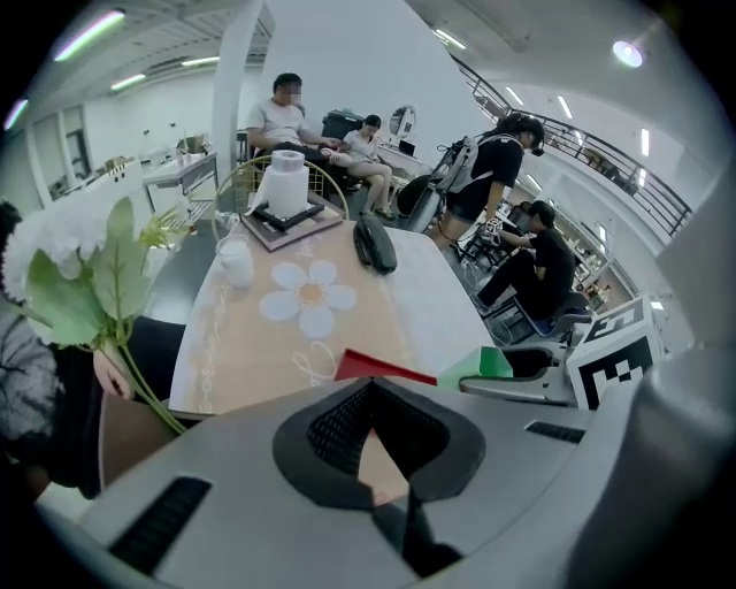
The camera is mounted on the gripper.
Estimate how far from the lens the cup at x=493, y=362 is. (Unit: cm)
~17.8 centimetres
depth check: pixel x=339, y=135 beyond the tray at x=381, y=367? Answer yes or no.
yes
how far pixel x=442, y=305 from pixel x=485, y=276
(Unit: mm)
~1964 millimetres
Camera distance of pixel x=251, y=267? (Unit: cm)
~25.4 centimetres
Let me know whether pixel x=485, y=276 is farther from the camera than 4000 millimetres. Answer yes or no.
no
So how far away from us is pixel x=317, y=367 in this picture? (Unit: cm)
~22.9 centimetres
